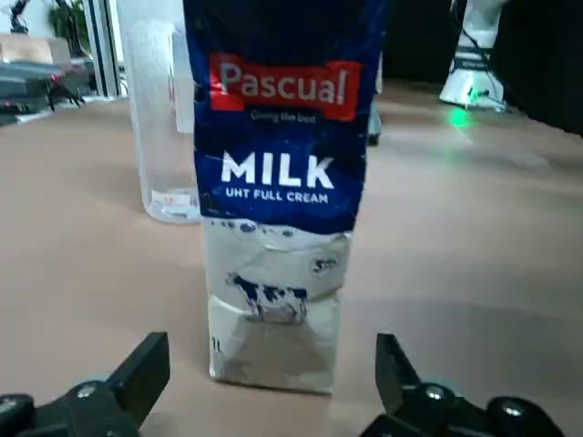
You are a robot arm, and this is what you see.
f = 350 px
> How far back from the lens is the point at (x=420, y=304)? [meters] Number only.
0.279
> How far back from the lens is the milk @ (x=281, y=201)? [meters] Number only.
0.144
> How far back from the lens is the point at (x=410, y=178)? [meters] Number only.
0.528
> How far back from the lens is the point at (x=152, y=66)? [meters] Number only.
0.290
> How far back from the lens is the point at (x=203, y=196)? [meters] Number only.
0.146
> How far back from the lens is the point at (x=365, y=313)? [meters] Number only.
0.266
